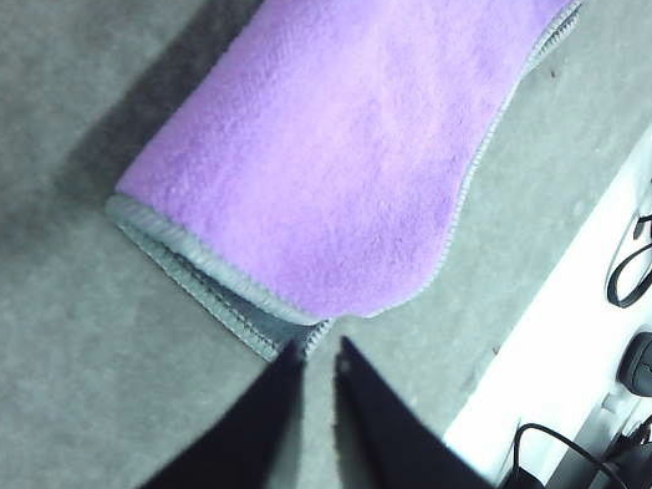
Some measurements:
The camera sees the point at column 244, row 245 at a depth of 15.9 centimeters.
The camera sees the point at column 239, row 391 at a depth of 21.0 centimeters.
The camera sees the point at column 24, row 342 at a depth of 15.1 centimeters.
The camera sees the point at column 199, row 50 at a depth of 15.4 centimeters.
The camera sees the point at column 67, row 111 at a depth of 13.7 centimeters.
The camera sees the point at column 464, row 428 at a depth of 34.8 centimeters.
